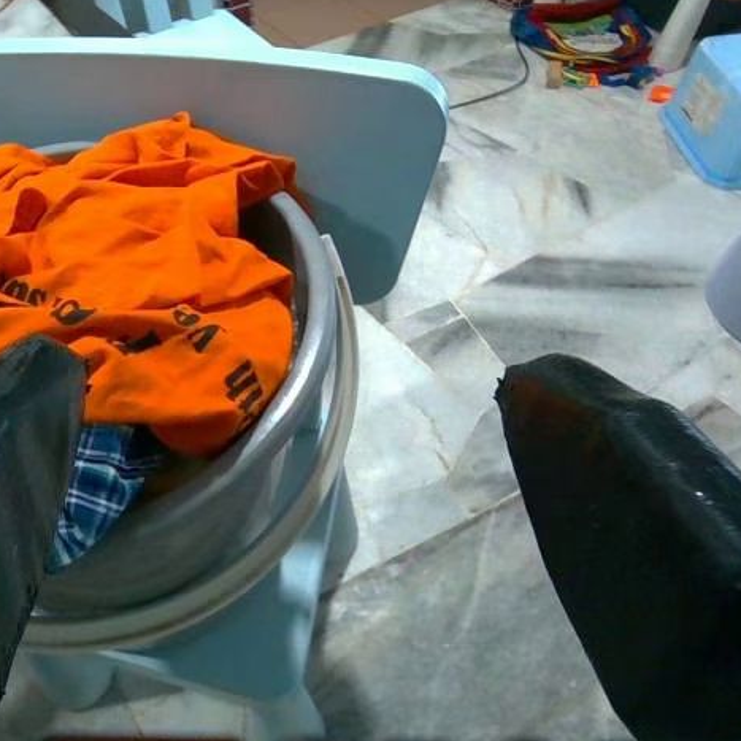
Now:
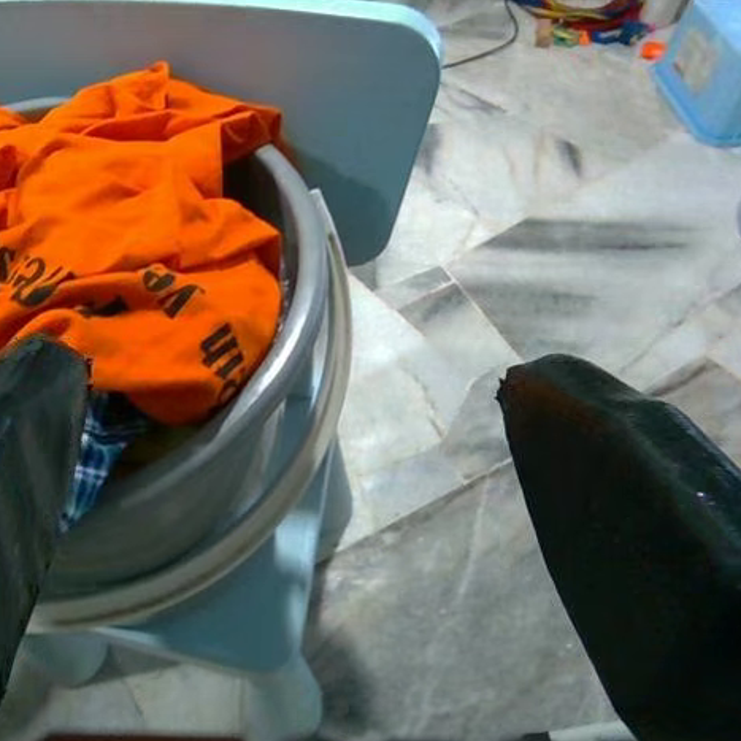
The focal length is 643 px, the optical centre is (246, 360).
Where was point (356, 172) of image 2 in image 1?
[365, 216]
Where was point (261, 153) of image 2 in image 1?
[275, 199]
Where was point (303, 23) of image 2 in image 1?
[317, 78]
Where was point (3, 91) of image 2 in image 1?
[32, 135]
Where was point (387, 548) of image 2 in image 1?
[392, 580]
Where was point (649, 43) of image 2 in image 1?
[658, 87]
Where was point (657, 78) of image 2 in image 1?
[666, 120]
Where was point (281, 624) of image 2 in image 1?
[284, 652]
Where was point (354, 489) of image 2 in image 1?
[360, 520]
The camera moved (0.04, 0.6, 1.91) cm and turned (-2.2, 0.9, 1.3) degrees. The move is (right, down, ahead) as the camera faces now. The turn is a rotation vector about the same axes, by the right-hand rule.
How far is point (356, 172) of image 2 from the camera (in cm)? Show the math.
Match in image 1: (365, 216)
Lens distortion: small
With the camera's turn undone = (365, 216) rotated by (2.2, -0.9, -1.3) degrees = (352, 188)
Shift in y = 188 - 172 = 16 px
Pixels from centre = 188 - 360 = -172 px
Depth = (focal length * move down - pixels from centre * move ahead) / shift = (643 * 0.6 - (-172) * 1.91) / 16 = (385.8 - (-328.52)) / 16 = 714.32 / 16 = 44.6 cm
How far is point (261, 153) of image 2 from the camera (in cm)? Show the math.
Match in image 1: (275, 199)
Lens distortion: small
With the camera's turn undone = (275, 199) rotated by (2.2, -0.9, -1.3) degrees = (261, 172)
Shift in y = 172 - 153 = 19 px
Pixels from centre = 172 - 360 = -188 px
Depth = (focal length * move down - pixels from centre * move ahead) / shift = (643 * 0.6 - (-188) * 1.91) / 19 = (385.8 - (-359.08)) / 19 = 744.88 / 19 = 39.2 cm
